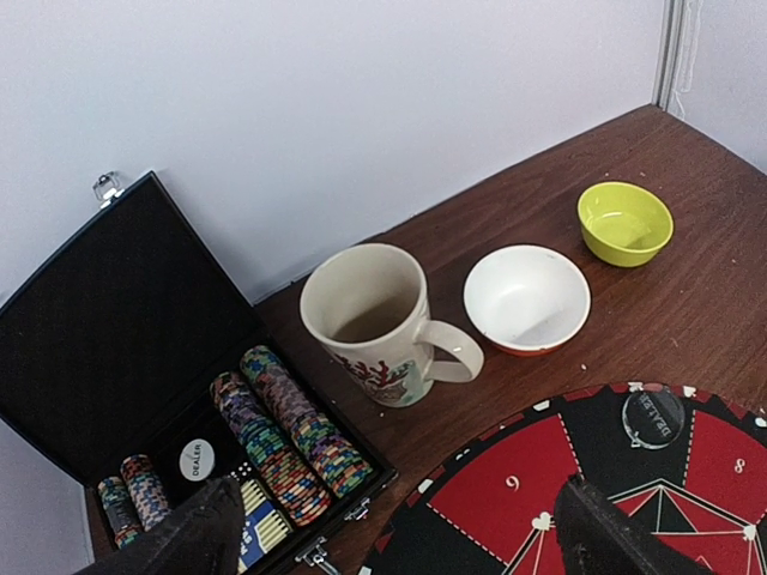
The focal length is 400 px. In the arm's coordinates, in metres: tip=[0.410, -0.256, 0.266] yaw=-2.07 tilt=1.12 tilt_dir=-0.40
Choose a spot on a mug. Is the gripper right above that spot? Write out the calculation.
Mug: pixel (363, 300)
Spot straight below the gripper: (461, 550)
Gap right in the image ≈ -0.064 m
Gap up in the image ≈ 0.197 m
Image right, in the arm's axes = (cos(yaw), sin(yaw)) = (cos(-2.07), sin(-2.07)) = (-0.479, -0.878)
Image up, in the arm's axes = (-sin(yaw), cos(yaw)) = (0.878, -0.479)
Move = gap right × image right + gap up × image up = -0.064 × (-0.479, -0.878) + 0.197 × (0.878, -0.479) = (0.204, -0.038) m
Target = tip + move = (0.410, -0.256) + (0.204, -0.038) = (0.614, -0.294) m
Distance to move = √(0.204² + (-0.038)²) = 0.208 m
Lined up (within 0.02 m)? 0.208 ≥ 0.02, so no
